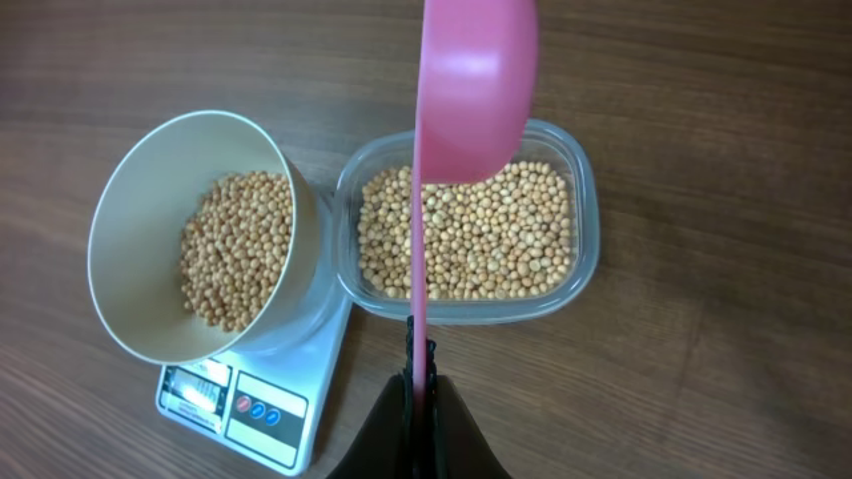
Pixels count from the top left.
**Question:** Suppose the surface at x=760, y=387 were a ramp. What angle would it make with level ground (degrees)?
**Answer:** 0

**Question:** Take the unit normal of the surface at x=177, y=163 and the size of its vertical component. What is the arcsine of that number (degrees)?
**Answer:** 13

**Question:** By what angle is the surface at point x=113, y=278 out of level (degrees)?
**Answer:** 74

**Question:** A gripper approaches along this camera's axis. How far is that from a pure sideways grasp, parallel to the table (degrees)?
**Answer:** 70

